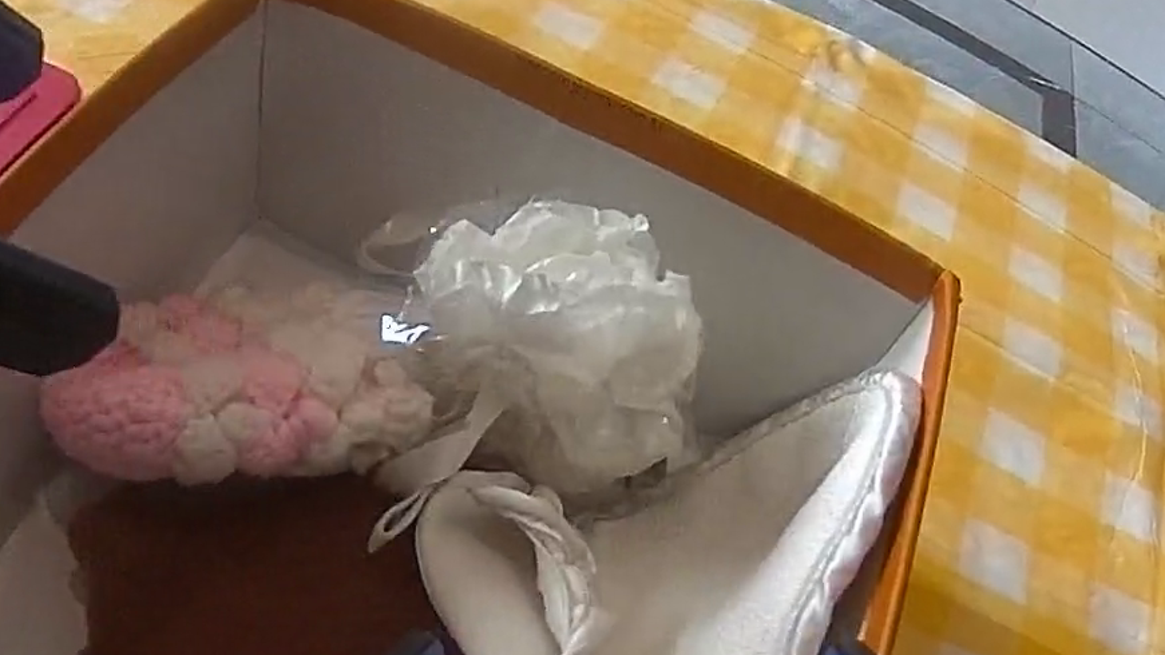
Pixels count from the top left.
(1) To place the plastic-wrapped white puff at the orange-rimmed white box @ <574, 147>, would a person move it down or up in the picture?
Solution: Up.
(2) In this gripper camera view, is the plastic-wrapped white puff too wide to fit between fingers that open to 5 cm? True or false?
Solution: True.
